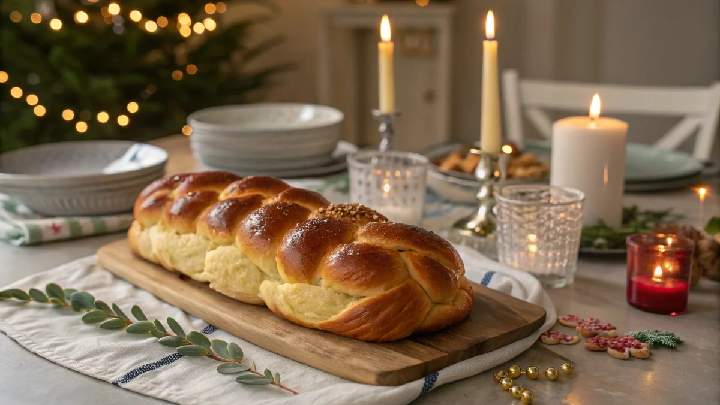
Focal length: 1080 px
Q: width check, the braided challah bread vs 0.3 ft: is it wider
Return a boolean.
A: true
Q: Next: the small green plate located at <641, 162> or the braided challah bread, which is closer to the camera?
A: the braided challah bread
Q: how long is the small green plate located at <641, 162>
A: 0.8 ft
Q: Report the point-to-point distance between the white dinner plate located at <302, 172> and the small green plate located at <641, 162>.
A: 1.6 ft
